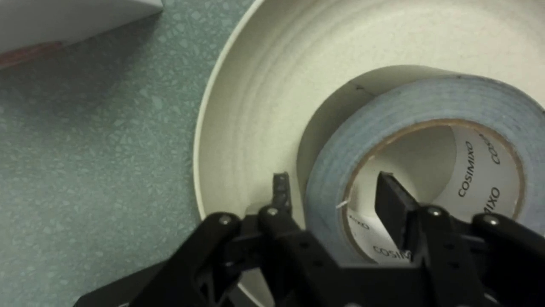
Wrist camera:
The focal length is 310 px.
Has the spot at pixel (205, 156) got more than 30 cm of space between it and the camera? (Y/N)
N
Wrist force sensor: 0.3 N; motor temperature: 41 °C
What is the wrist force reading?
0.3 N
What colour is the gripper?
Black
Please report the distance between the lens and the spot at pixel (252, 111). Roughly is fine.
18 cm
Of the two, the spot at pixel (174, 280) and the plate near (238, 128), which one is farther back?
the plate near (238, 128)
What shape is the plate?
Round
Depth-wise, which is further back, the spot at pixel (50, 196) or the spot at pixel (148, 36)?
the spot at pixel (50, 196)
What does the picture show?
A black robotic gripper is over a roll of grey tape sitting in an off-white plate on a speckled green-grey surface.
